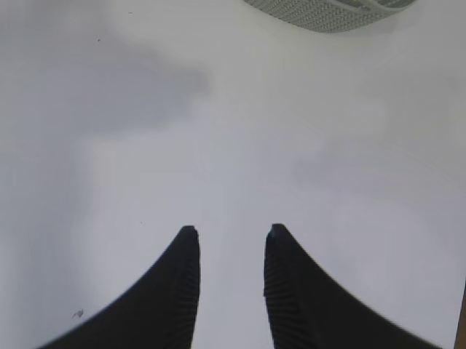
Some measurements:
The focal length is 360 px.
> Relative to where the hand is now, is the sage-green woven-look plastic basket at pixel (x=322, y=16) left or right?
right
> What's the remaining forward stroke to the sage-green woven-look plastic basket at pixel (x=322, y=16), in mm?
219 mm
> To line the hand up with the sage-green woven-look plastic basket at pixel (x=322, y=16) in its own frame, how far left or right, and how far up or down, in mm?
81 mm right; 59 mm up
